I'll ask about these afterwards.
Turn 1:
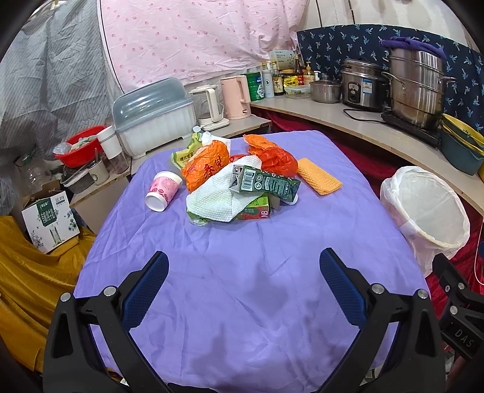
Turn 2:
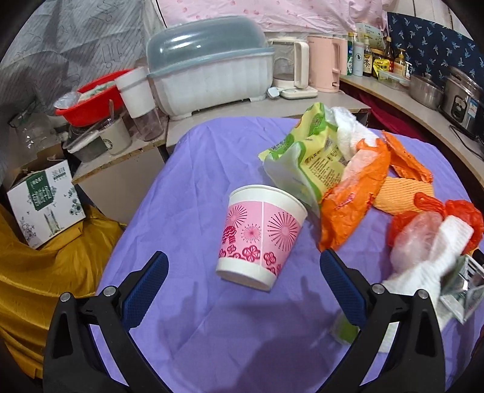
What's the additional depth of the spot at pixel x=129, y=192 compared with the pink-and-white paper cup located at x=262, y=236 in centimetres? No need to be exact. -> 37 centimeters
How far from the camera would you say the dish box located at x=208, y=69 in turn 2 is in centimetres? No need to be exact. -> 43 centimeters
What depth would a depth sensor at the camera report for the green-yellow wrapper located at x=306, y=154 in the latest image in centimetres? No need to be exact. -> 17 centimeters
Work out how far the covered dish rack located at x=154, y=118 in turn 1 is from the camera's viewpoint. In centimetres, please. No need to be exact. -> 70 centimeters
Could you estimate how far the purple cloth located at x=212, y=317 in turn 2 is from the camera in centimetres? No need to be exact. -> 15 centimeters
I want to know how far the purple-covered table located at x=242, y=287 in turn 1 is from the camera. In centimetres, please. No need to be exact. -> 24 centimeters
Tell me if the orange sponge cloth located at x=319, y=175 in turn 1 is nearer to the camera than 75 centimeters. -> Yes
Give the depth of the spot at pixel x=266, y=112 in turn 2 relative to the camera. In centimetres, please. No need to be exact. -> 49 centimeters
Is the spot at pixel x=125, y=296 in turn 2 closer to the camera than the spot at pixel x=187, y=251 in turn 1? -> Yes
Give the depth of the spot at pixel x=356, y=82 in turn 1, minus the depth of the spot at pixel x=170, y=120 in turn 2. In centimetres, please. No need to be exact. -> 11 centimeters
